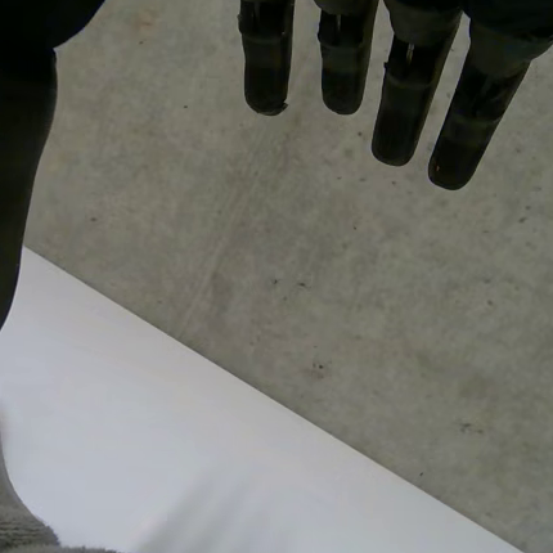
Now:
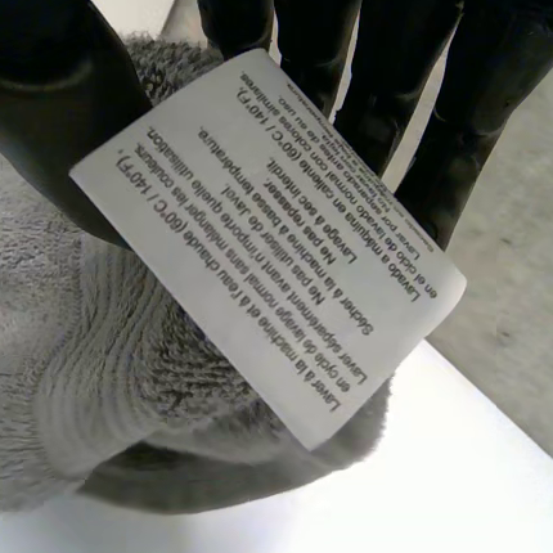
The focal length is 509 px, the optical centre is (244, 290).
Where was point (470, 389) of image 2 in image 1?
[303, 424]
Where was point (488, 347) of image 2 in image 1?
[309, 382]
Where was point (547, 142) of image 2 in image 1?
[312, 195]
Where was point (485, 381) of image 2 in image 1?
[314, 413]
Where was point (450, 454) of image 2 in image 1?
[296, 493]
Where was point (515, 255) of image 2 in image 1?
[311, 295]
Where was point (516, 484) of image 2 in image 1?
[358, 501]
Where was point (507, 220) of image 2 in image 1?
[297, 266]
